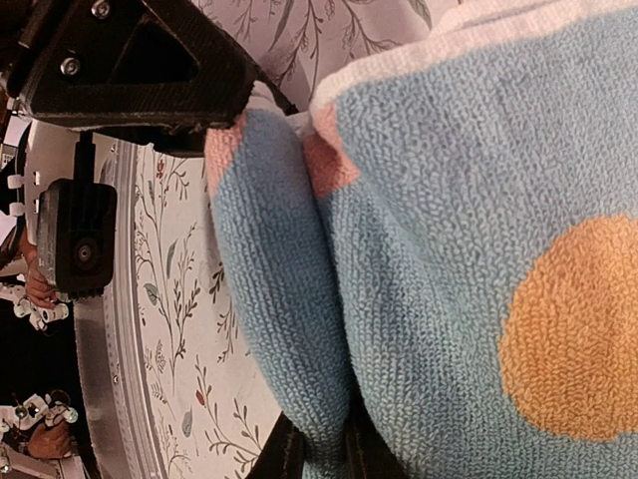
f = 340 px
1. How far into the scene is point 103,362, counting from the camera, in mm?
364
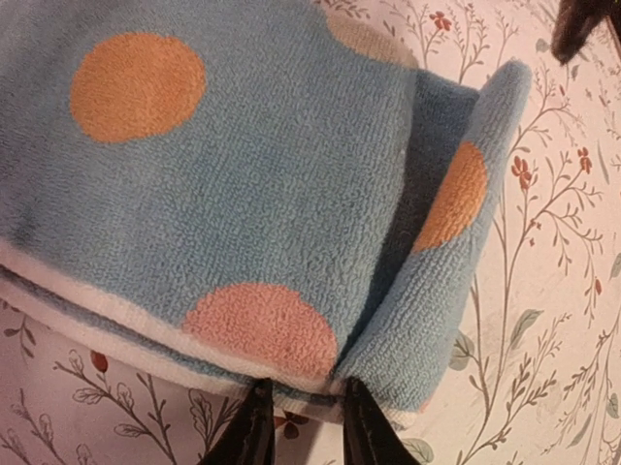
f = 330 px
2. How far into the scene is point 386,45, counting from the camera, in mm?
105
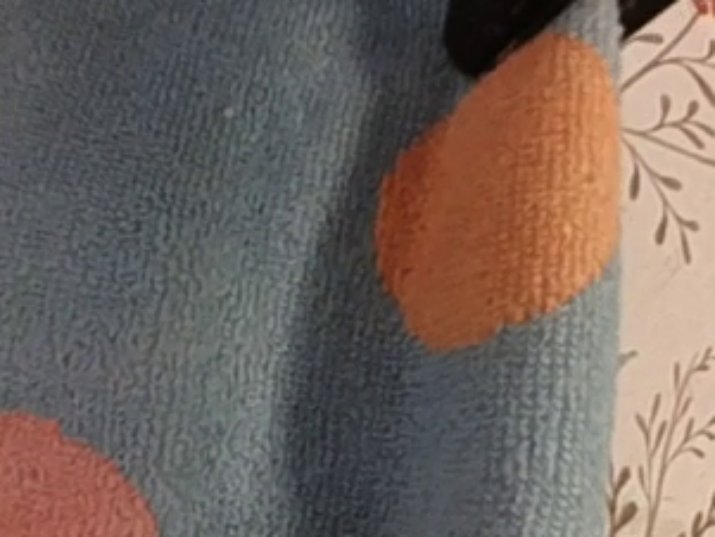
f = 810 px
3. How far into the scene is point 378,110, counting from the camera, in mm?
128
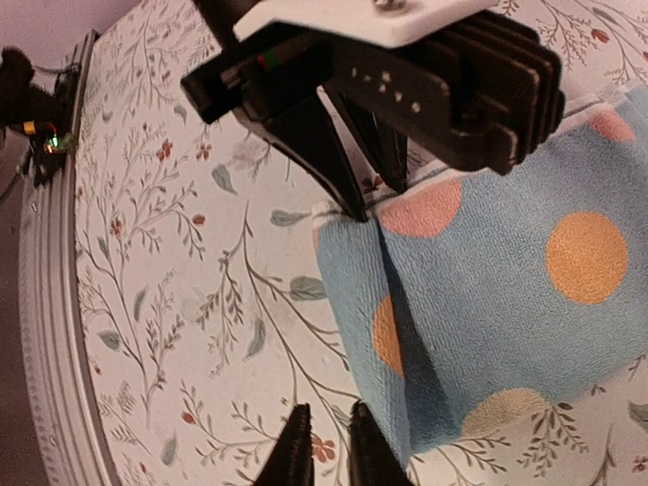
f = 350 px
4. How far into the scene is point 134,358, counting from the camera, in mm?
215
